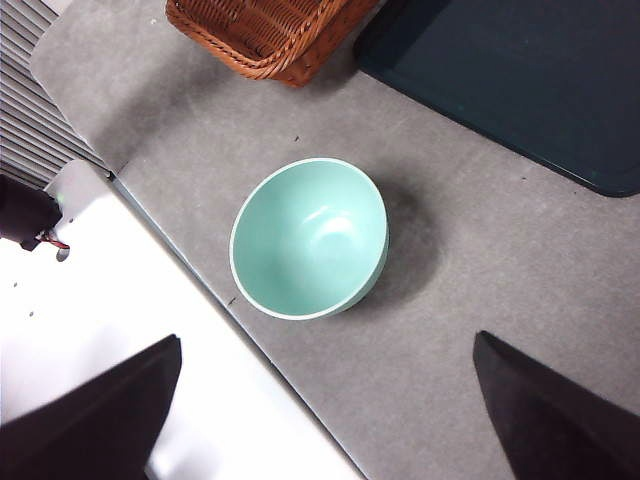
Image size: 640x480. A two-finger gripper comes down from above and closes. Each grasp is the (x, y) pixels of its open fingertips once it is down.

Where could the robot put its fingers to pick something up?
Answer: [[335, 250], [410, 280]]

